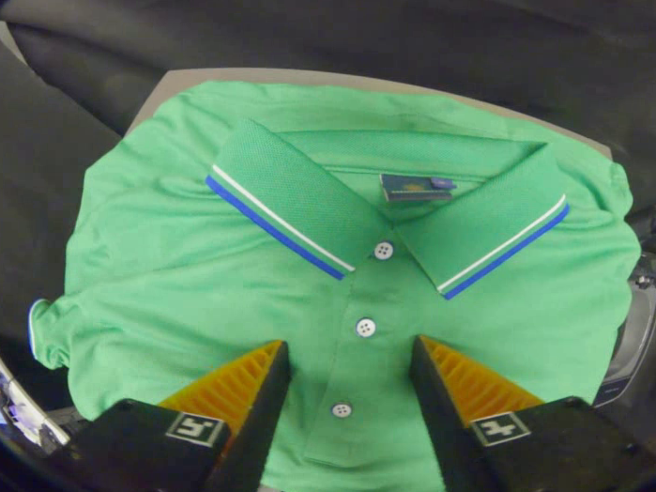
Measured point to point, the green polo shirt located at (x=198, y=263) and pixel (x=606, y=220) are 22.2 centimeters apart.
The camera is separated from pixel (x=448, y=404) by 7.8 centimeters.
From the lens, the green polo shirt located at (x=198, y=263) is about 13.0 centimeters away.
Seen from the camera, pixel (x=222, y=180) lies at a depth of 11.2 centimeters.
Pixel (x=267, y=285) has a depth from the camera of 12.7 centimeters.
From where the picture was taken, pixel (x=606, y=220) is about 11.8 centimeters away.
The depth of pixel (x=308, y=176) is 11.7 centimeters.
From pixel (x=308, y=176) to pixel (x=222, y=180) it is 3.4 centimeters.
